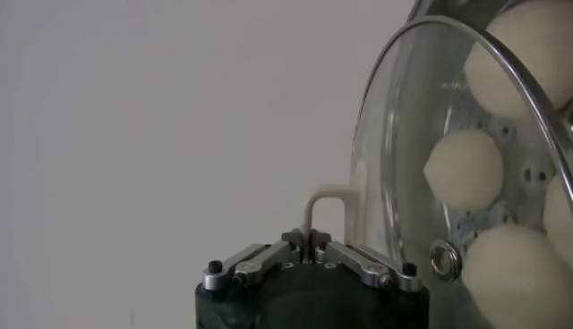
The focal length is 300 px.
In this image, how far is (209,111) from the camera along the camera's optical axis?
0.516m

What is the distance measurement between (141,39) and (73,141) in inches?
8.66

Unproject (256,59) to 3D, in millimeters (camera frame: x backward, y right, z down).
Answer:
(-512, -55, -185)

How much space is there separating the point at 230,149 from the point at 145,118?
0.163 metres

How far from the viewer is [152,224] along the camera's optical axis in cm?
52.5

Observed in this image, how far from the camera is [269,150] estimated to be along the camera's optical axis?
51.4 cm

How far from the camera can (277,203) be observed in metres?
0.515

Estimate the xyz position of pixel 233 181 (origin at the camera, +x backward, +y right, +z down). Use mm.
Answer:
(-516, -96, 28)

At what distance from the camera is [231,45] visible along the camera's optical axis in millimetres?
513

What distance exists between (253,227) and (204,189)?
10.9 cm

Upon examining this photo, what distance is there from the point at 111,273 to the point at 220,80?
399 mm

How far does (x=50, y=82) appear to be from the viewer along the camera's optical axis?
1.718ft

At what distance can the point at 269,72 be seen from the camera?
512mm

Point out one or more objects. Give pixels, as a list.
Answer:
- round glass lid [394,152]

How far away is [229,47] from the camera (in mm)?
513
